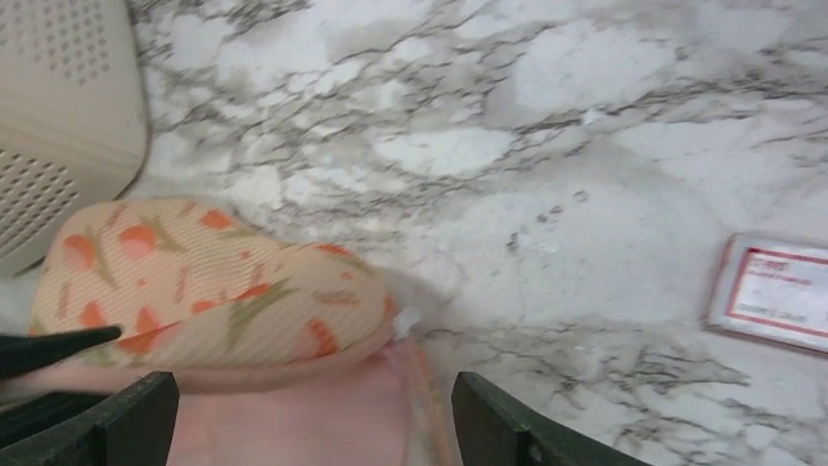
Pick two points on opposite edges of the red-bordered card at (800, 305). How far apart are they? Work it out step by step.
Physical size ~ 3.6 cm
Endpoints: (791, 345), (814, 246)
Size in the image = sqrt((814 - 791)**2 + (345 - 246)**2) = 102 px
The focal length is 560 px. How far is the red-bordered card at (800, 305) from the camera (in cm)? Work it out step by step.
Distance from the camera = focal length * physical size / size in the image = 560 * 3.6 / 102 = 19.8 cm
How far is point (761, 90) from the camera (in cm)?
22.1
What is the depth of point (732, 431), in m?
0.219
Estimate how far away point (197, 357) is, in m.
0.163
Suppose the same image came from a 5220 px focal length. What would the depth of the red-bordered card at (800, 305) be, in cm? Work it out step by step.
Distance from the camera = focal length * physical size / size in the image = 5220 * 3.6 / 102 = 184.2 cm
